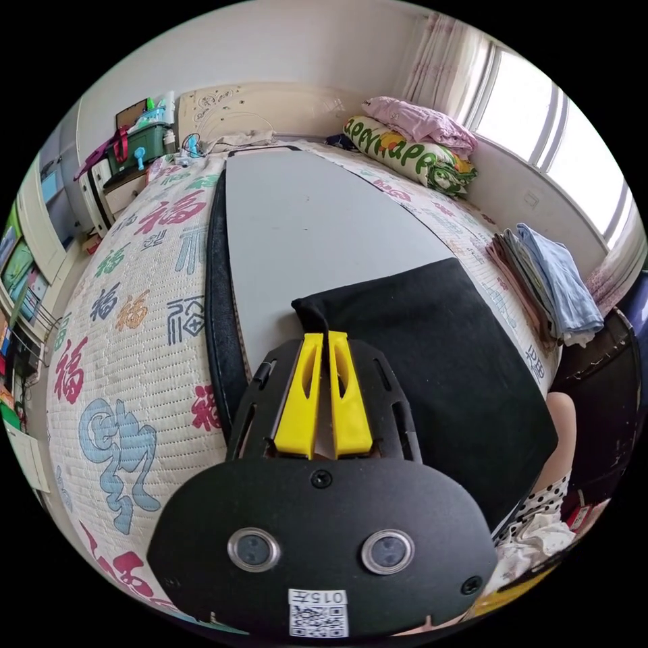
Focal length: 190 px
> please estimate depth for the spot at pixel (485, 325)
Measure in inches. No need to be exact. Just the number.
11
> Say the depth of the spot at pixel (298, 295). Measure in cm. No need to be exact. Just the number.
28
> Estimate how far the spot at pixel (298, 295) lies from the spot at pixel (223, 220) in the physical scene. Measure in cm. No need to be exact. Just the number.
31
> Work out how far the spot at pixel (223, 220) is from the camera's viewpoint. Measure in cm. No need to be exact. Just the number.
37
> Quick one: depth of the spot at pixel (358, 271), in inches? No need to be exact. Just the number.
13
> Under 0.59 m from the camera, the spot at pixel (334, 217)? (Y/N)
Y
